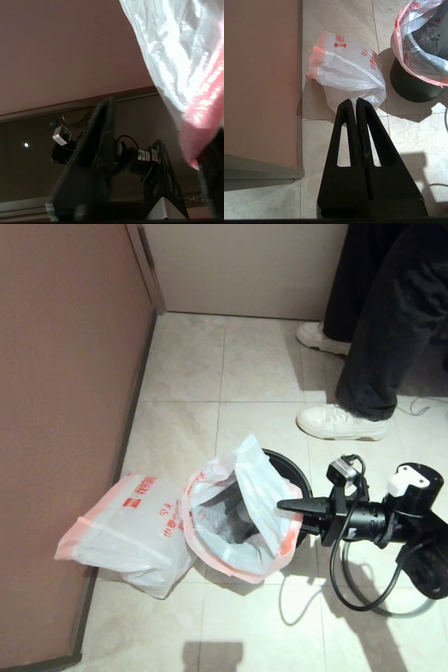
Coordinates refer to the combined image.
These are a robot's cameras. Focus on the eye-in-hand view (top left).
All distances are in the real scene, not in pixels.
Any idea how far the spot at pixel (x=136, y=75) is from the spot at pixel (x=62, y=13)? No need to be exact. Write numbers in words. Two hundred fifty-nine millimetres
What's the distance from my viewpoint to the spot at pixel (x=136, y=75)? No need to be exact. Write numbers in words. Six hundred eighteen millimetres
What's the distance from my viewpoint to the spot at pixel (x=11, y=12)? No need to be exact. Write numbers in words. Five hundred forty-two millimetres
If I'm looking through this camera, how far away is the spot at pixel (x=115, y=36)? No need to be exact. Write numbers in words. Five hundred fifty-two millimetres
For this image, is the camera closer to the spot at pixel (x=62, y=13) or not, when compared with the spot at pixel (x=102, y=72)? Yes
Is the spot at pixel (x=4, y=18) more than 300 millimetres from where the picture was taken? Yes
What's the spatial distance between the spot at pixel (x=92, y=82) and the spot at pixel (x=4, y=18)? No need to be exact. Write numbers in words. Two hundred seventy-nine millimetres
